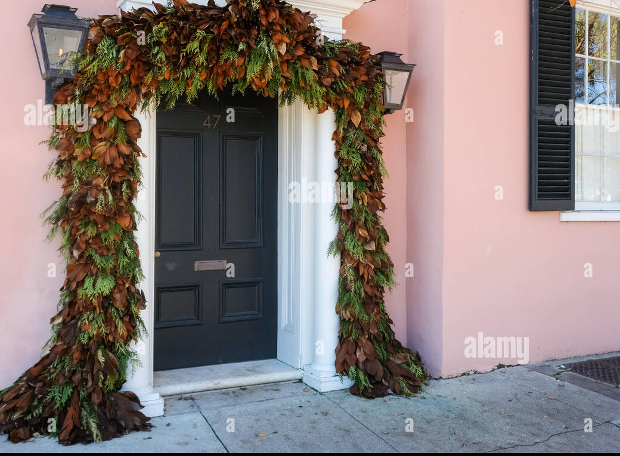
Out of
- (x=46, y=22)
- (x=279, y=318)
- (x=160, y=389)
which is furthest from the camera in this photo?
(x=279, y=318)

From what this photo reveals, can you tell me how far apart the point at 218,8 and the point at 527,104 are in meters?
2.95

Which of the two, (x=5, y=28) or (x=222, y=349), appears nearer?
(x=5, y=28)

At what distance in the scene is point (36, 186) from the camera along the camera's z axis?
388 centimetres

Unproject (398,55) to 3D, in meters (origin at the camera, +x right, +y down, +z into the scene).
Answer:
(0.72, -1.40, 4.72)

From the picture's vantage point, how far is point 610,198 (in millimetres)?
5906

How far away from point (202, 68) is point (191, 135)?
0.85m

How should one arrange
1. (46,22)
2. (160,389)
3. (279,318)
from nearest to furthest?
(46,22)
(160,389)
(279,318)

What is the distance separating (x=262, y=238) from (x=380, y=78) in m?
1.63

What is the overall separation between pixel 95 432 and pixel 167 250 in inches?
59.3

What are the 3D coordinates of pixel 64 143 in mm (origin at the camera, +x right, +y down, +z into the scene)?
(-1525, -526, 3652)

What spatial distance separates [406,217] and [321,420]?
207cm

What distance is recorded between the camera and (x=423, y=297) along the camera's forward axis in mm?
5072

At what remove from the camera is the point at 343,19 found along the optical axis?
490 cm

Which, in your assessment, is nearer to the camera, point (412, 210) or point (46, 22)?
point (46, 22)

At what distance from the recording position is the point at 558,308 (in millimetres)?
5417

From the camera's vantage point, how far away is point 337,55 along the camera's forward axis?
4.28m

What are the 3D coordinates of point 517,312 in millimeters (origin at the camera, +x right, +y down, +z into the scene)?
(1856, 753, 5214)

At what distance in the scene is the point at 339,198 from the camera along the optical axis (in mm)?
4596

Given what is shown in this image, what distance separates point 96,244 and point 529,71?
3956mm

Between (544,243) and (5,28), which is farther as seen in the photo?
(544,243)

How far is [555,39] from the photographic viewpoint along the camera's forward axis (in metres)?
5.28

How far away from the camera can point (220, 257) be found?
4.79 metres
